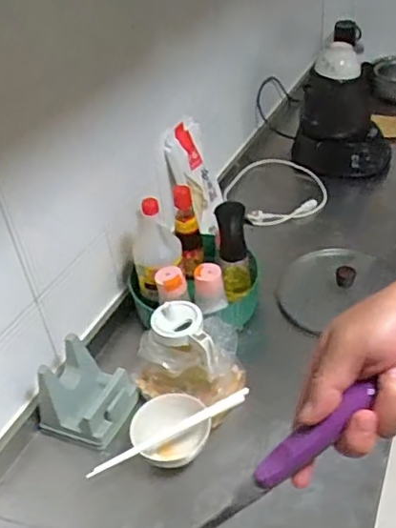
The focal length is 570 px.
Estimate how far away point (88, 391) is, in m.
0.847
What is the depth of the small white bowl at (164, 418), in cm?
87.4
